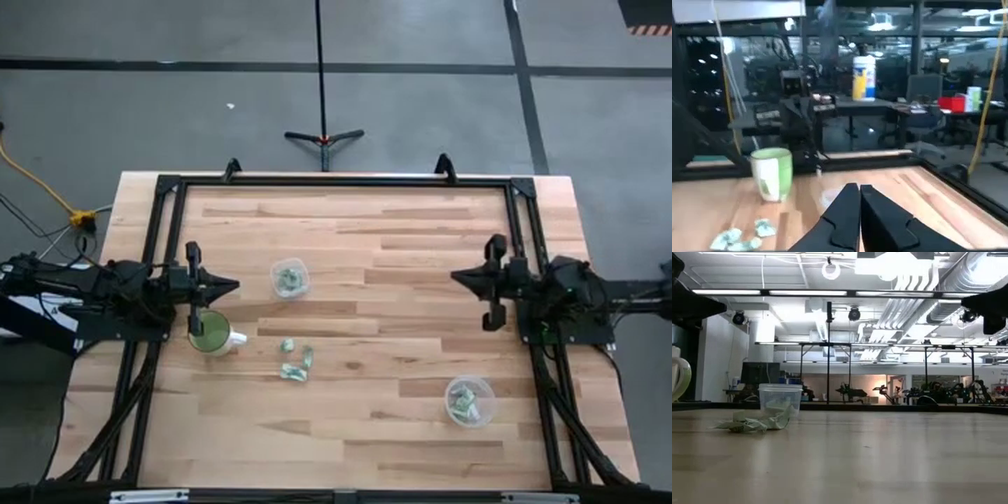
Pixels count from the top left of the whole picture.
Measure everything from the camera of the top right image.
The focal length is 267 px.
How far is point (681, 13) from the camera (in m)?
2.409
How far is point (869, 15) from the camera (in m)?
3.490
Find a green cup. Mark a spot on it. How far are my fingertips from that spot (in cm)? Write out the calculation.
Where the fingertips would meet: at (862, 193), depth ≈ 10.9 cm
Green cup: at (771, 174), depth ≈ 55.7 cm
Ahead = object depth - fingertip depth = 55.7 - 10.9 = 44.8 cm
Right of the fingertips ≈ -14.7 cm
Down from the fingertips ≈ 3.6 cm
Total distance = √(ahead² + right² + down²) = √(44.8² + (-14.7)² + 3.6²) = 47.3 cm
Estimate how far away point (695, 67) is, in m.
3.186
